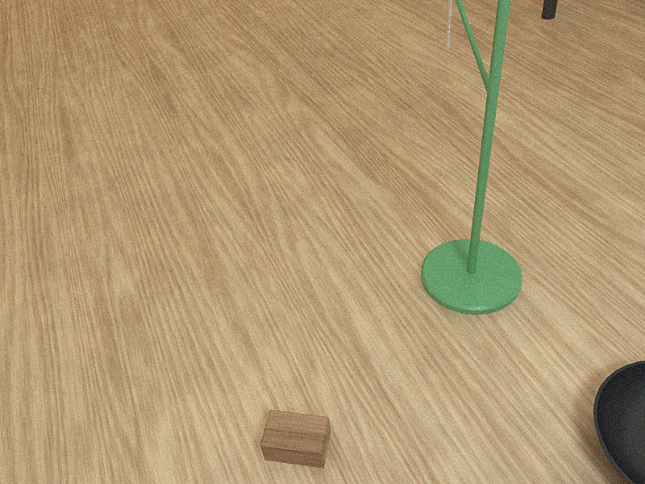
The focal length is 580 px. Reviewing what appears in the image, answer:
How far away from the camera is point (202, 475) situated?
1.840ft

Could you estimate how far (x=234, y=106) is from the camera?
108.9cm

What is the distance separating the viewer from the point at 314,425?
1.817ft

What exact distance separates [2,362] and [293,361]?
35.2 centimetres

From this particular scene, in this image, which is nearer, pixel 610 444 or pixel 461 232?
pixel 610 444

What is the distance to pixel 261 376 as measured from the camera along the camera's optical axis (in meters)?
0.64

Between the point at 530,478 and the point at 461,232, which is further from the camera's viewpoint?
the point at 461,232

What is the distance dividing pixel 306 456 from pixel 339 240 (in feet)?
1.06

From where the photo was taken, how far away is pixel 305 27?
1331 mm

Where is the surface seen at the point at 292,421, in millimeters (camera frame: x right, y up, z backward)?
(-29, -174, -559)

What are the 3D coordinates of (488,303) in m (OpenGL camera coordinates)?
(0.192, -0.072, -0.668)

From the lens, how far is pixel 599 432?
1.699ft

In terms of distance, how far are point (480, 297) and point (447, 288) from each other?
0.04 metres

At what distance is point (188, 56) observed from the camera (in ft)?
4.18

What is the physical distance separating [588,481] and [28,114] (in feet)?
3.71

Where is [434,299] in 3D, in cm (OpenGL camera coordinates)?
(13.5, -6.9, -69.0)

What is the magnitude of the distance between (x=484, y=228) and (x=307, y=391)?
33.8 cm

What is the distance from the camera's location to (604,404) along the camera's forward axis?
0.55 m

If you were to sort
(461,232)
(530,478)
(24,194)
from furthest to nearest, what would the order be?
(24,194)
(461,232)
(530,478)

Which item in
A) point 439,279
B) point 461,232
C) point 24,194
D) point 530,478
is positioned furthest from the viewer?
point 24,194

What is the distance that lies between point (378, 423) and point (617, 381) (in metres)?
0.24

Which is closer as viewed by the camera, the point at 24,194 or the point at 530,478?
the point at 530,478

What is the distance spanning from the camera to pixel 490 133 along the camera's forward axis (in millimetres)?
569
